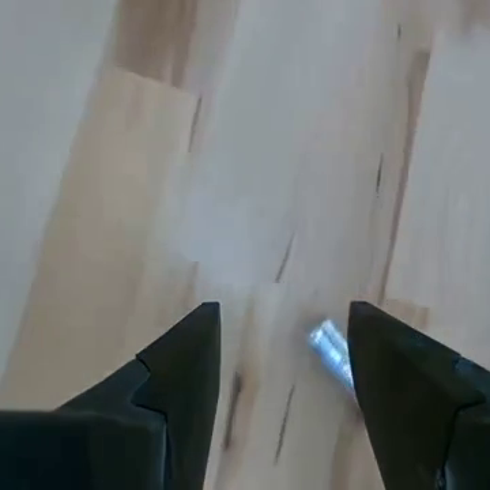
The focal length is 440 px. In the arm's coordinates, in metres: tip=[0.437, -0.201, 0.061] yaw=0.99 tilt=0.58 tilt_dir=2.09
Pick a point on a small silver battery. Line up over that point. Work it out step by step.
Small silver battery: pixel (327, 346)
Where the gripper would land: (226, 319)
Gap right in the picture: about 0.038 m
Gap up in the picture: about -0.010 m
Picture right, in the arm's axes = (cos(yaw), sin(yaw)) = (cos(0.99), sin(0.99)) = (0.549, 0.836)
Picture up, in the arm's axes = (-sin(yaw), cos(yaw)) = (-0.836, 0.549)
Move = gap right * picture right + gap up * picture up = 0.038 * (0.549, 0.836) + (-0.010) * (-0.836, 0.549) = (0.029, 0.026) m
Goal = tip + move = (0.437, -0.201) + (0.029, 0.026) = (0.466, -0.175) m
Length of the move = sqrt(0.029^2 + 0.026^2) = 0.039 m
Lined up already (within 0.02 m)? 0.039 >= 0.02, so no
